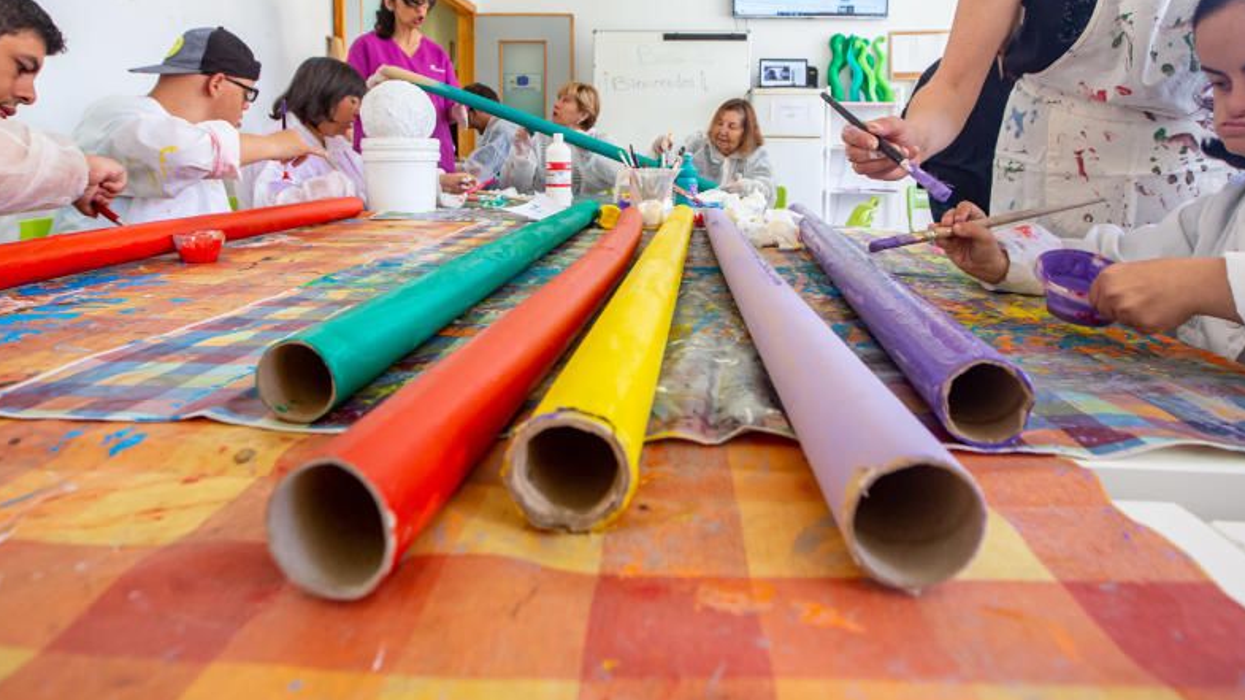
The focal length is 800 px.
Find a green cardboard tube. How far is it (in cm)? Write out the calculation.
Location: (397, 321)
Edges: (264, 400), (597, 203)
Apparent span = √((597 − 264)² + (400 − 203)²) = 387 px
Actual span ≈ 44.6 cm
Depth = focal length × actual span / apparent span = 800 × 44.6 / 387 = 92.2 cm
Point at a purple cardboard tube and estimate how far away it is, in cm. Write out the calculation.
Location: (854, 432)
Edges: (704, 213), (952, 575)
Apparent span = √((952 − 704)² + (575 − 213)²) = 439 px
Actual span ≈ 36.2 cm
Depth = focal length × actual span / apparent span = 800 × 36.2 / 439 = 66.0 cm
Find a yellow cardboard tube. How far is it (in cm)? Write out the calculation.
Location: (601, 400)
Edges: (544, 527), (687, 210)
Apparent span = √((687 − 544)² + (527 − 210)²) = 348 px
Actual span ≈ 31.3 cm
Depth = focal length × actual span / apparent span = 800 × 31.3 / 348 = 72.0 cm
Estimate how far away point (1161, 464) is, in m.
0.774
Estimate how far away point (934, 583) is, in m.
0.585
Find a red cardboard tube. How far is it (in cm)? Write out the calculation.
Location: (430, 437)
Edges: (287, 576), (639, 227)
Apparent span = √((639 − 287)² + (576 − 227)²) = 496 px
Actual span ≈ 40.4 cm
Depth = focal length × actual span / apparent span = 800 × 40.4 / 496 = 65.2 cm
